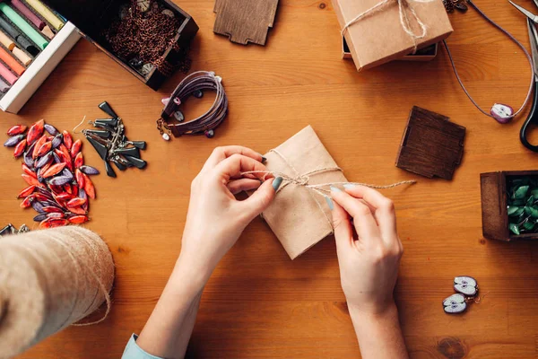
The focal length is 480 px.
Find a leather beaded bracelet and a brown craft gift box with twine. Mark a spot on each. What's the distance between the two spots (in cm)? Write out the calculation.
Leather beaded bracelet: pixel (197, 91), depth: about 46.6 cm
Brown craft gift box with twine: pixel (303, 192), depth: about 44.2 cm
Gap across the image: about 14.1 cm
Depth gap = 46.6 - 44.2 = 2.4 cm
Straight-line distance = sqrt(gap across the image^2 + depth gap^2) = sqrt(14.1^2 + 2.4^2) = 14.3 cm
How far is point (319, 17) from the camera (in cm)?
46.2
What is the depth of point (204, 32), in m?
0.47
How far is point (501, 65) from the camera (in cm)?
45.4
